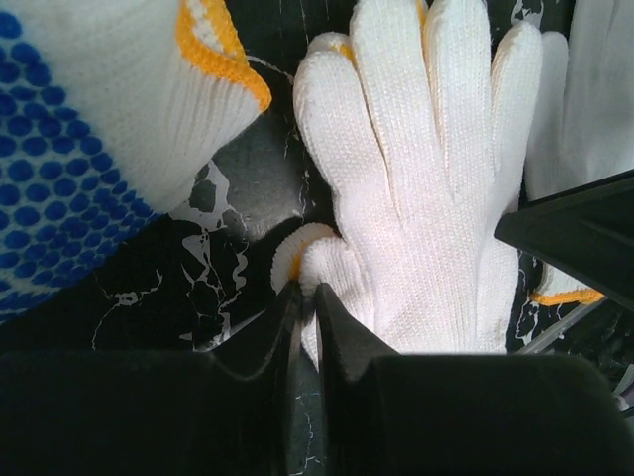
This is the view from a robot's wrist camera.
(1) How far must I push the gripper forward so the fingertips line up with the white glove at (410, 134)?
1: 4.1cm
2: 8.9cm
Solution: 1
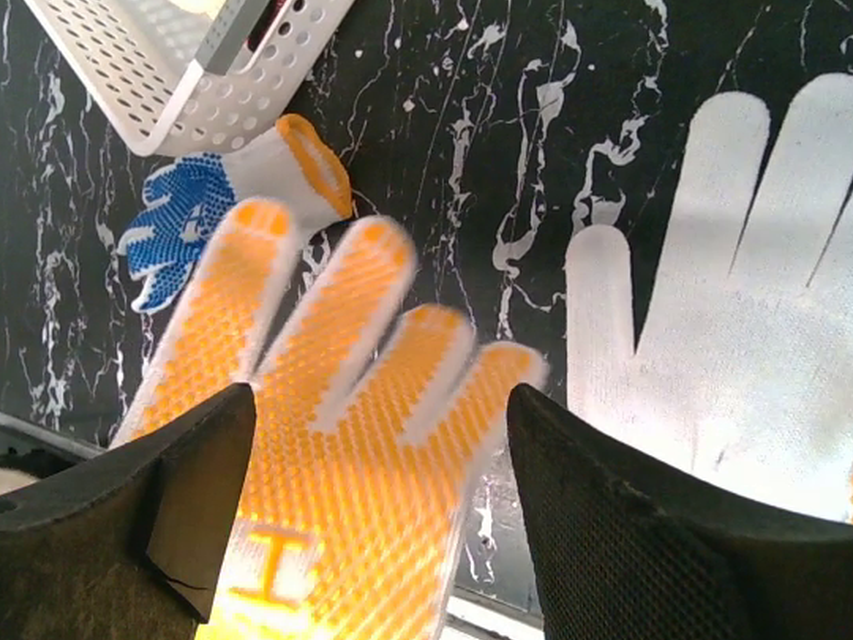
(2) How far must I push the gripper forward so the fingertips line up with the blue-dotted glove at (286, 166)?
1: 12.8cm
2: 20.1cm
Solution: 2
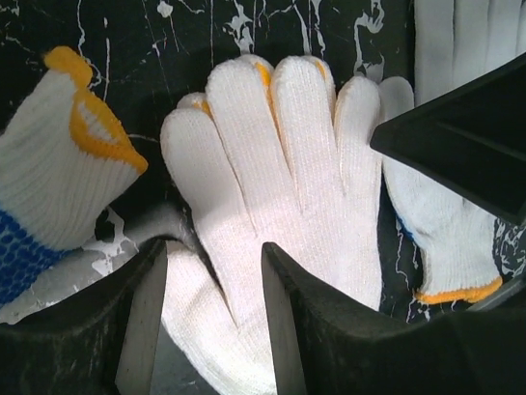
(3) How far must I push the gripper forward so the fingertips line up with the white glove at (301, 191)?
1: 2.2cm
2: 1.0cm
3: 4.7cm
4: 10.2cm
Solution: 3
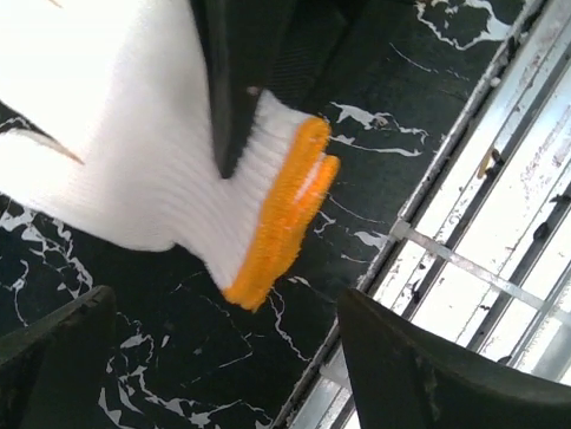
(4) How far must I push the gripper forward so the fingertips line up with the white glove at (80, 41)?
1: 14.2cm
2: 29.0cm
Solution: 1
